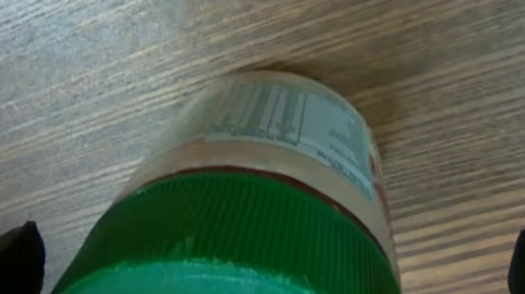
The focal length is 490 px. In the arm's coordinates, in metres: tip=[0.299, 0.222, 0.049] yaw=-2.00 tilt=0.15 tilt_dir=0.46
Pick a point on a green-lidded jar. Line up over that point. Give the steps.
Green-lidded jar: at (237, 254)
Where the gripper would land: (299, 123)
Gap right in the image ~ -0.001 m
Gap up in the image ~ 0.022 m (measured in the arm's xy plane; from this camera angle, the point appears below the landing spot)
Image right, in the arm's axes = (cos(yaw), sin(yaw)) = (cos(-2.00), sin(-2.00)) = (-0.416, -0.909)
Image up, in the arm's axes = (-sin(yaw), cos(yaw)) = (0.909, -0.416)
Move = gap right * image right + gap up * image up = -0.001 * (-0.416, -0.909) + 0.022 * (0.909, -0.416) = (0.020, -0.008) m
Target = tip + move = (0.299, 0.222) + (0.020, -0.008) = (0.319, 0.214) m
Length of the move = sqrt(0.020**2 + (-0.008)**2) = 0.022 m
Already lined up (within 0.02 m)? 0.022 >= 0.02, so no
